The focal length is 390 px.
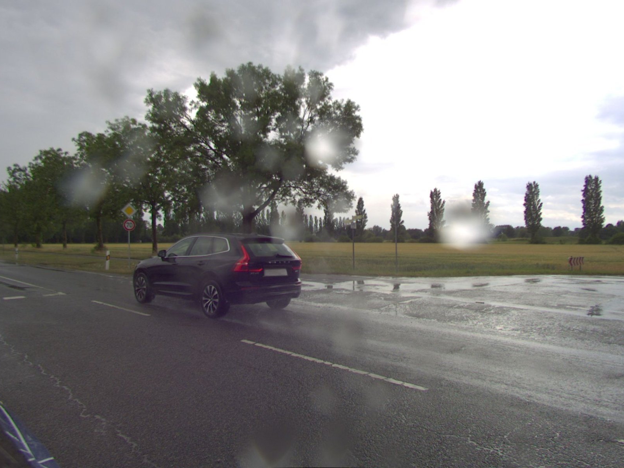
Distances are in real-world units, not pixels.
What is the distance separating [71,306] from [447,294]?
9.87 m

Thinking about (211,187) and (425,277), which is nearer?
(425,277)

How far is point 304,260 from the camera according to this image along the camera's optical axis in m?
6.21

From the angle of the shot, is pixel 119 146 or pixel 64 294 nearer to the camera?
pixel 64 294

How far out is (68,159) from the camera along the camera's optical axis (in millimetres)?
38351

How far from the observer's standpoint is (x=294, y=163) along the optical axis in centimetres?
1988

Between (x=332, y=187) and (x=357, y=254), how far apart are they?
5.64 m

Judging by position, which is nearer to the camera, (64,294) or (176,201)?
(64,294)

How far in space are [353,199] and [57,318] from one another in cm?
1813

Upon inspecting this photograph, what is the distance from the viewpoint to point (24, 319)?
736 centimetres

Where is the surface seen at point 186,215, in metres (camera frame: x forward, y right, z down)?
(30.54, -9.76, -1.40)

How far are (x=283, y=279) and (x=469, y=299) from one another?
271 inches

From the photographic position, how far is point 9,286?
13189 millimetres

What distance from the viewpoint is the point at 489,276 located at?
64.5ft

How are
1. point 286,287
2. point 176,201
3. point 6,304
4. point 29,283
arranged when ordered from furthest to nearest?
point 176,201, point 29,283, point 6,304, point 286,287

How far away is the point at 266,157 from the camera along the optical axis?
74.9 feet

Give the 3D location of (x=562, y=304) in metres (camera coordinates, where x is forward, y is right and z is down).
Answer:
(9.82, 6.42, 1.75)

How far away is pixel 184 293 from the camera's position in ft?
26.3

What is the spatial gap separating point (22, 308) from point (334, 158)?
1532cm

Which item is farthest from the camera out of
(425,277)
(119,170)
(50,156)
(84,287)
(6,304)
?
(50,156)

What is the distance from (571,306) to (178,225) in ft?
87.7

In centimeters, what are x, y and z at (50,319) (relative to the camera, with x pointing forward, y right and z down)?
(742, -488, 156)

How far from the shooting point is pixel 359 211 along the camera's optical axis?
63.4 ft
